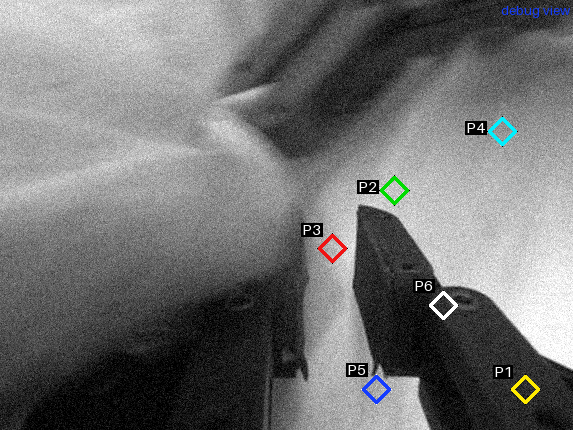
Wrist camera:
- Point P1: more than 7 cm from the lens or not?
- no
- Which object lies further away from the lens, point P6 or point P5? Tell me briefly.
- Point P5 is the farther one.
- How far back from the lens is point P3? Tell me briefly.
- 10.3 cm.
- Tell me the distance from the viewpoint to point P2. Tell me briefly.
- It's 12.5 cm away.
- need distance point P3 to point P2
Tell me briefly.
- Close to 3.6 cm.
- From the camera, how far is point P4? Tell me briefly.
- It's 15.6 cm away.
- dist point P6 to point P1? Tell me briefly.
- It's about 1.9 cm.
